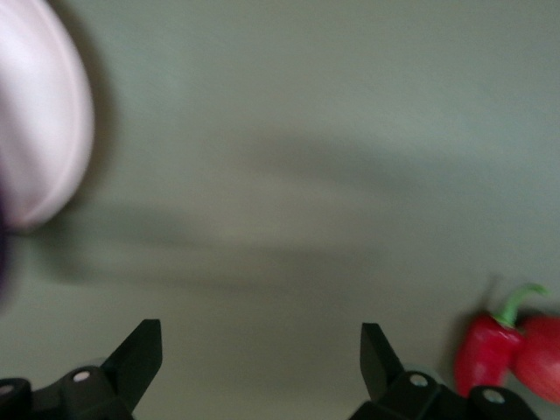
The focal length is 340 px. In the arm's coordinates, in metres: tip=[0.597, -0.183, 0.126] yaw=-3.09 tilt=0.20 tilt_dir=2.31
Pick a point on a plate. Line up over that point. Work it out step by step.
Plate: at (45, 94)
Going straight down, the gripper lands at: (250, 249)
Offset right in the picture ≈ -0.135 m
Offset up in the picture ≈ 0.126 m
Picture right, in the arm's axes = (cos(yaw), sin(yaw)) = (cos(-3.09), sin(-3.09)) = (-0.999, -0.052)
Picture up, in the arm's axes = (-sin(yaw), cos(yaw)) = (0.052, -0.999)
Move = offset right × picture right + offset up × picture up = -0.135 × (-0.999, -0.052) + 0.126 × (0.052, -0.999) = (0.141, -0.119) m
Goal = tip + move = (0.597, -0.183) + (0.141, -0.119) = (0.738, -0.302) m
Length of the move = √(0.141² + (-0.119)²) = 0.185 m
Lined up before moving (within 0.02 m)? 0.185 ≥ 0.02, so no
